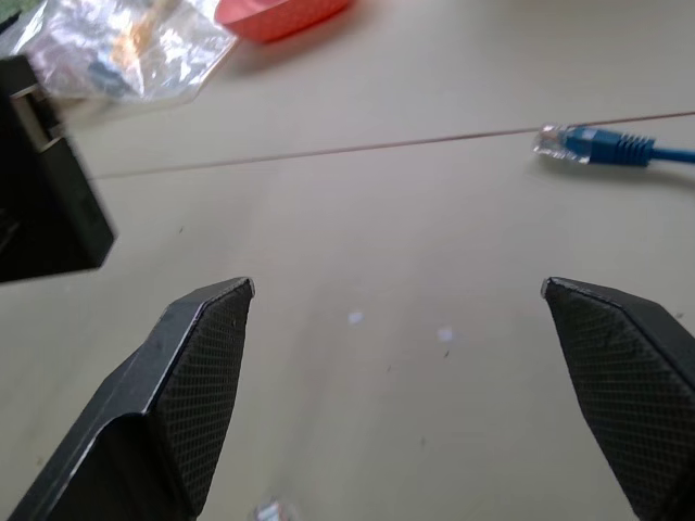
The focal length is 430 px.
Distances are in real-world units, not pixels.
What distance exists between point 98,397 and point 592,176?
18.3 centimetres

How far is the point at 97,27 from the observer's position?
1.405ft

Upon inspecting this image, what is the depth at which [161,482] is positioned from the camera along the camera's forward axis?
0.06m

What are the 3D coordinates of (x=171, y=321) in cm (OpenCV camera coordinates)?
(-2.9, 1.0, 7.2)

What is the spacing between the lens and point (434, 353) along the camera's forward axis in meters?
0.14

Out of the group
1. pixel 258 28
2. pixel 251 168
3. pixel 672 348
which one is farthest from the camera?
pixel 258 28

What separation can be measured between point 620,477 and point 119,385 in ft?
0.27

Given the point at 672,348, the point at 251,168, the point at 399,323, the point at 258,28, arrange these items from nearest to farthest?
1. the point at 672,348
2. the point at 399,323
3. the point at 251,168
4. the point at 258,28

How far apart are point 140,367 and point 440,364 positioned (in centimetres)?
10.2

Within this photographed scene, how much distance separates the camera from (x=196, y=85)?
0.41 m

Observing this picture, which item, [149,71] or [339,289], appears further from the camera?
[149,71]

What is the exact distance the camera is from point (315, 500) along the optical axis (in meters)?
0.13

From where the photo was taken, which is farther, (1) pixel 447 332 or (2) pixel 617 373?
(1) pixel 447 332

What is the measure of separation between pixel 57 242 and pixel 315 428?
9.4cm

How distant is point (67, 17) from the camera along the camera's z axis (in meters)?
0.42

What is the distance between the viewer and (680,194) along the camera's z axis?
0.495 feet

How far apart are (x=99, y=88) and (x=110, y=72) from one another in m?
0.02

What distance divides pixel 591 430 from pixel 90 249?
0.13m

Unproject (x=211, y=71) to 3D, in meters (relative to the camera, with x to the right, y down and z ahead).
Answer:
(-0.128, -0.186, 0.418)

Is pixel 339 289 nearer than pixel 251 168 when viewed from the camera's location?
Yes

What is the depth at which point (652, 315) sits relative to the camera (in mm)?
72

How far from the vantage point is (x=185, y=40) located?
1.459ft

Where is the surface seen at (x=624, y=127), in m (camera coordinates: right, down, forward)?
(0.121, -0.057, 0.181)
